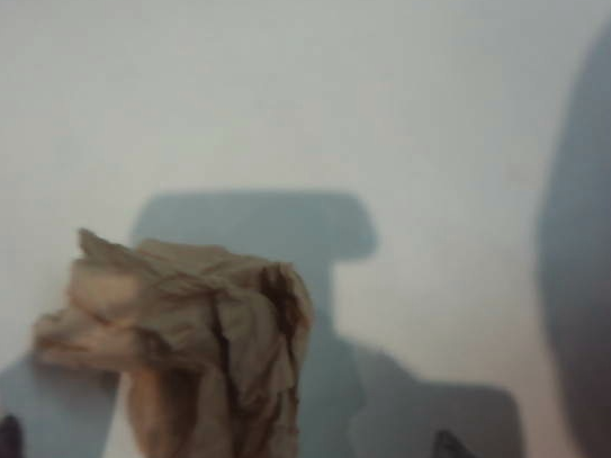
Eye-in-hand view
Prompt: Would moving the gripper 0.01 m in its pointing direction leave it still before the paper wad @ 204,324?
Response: Yes.

